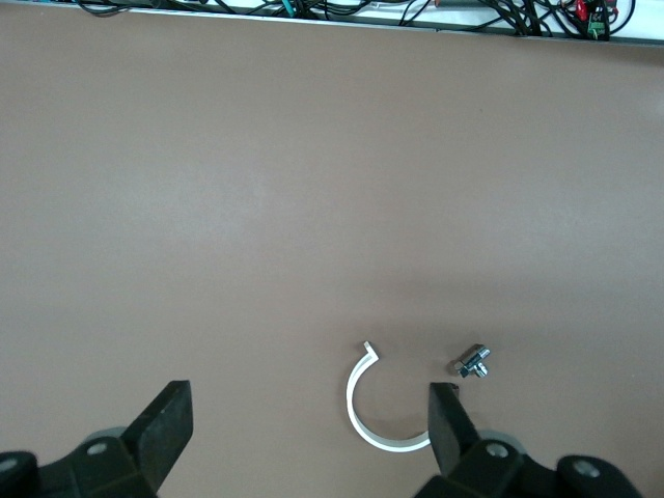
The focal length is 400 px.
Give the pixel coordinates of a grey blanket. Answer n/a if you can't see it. n/a
